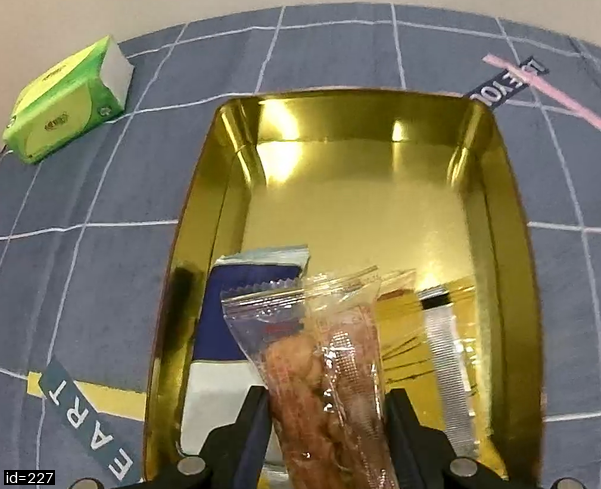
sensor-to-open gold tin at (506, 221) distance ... 7.1in
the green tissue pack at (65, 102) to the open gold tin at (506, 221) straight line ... 14.9in
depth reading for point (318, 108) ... 9.1in
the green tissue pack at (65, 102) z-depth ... 11.2in
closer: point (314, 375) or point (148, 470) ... point (314, 375)
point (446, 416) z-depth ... 5.0in
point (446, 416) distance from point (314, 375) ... 2.5in
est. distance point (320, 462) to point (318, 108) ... 8.1in
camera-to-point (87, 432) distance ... 7.3in
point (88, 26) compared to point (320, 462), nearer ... point (320, 462)
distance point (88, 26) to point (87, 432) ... 20.1in
